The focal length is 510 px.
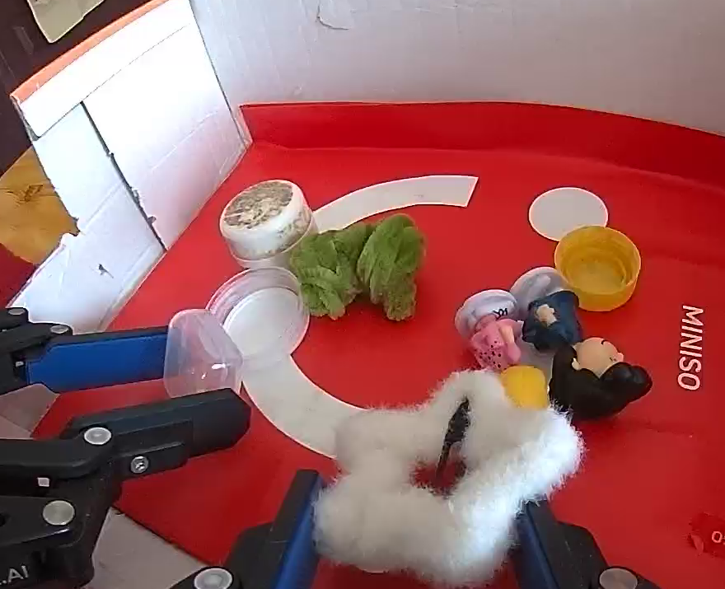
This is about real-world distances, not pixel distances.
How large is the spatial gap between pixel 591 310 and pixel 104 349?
16.3 centimetres

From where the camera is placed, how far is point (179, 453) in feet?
0.40

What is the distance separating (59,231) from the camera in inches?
12.42

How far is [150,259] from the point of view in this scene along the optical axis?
242 millimetres

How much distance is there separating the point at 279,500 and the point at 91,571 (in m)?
0.07

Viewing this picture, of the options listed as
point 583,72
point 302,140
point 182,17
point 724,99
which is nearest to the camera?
point 724,99

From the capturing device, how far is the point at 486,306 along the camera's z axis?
0.490 feet

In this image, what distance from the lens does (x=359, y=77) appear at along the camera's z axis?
228mm

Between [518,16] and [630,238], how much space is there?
9.9 centimetres

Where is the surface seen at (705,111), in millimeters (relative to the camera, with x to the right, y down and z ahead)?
(131, -77, 158)

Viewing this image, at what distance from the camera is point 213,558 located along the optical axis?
128mm

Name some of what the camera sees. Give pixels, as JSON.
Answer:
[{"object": "white fluffy star hair clip", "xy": [457, 488]}]

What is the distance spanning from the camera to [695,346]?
0.14 meters

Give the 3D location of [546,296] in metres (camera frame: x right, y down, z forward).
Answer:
(0.056, 0.000, 0.147)

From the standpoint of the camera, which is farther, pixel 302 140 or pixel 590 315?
pixel 302 140

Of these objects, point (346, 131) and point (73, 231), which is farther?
point (346, 131)

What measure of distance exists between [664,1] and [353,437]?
18.2cm

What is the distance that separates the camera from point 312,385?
0.546 feet
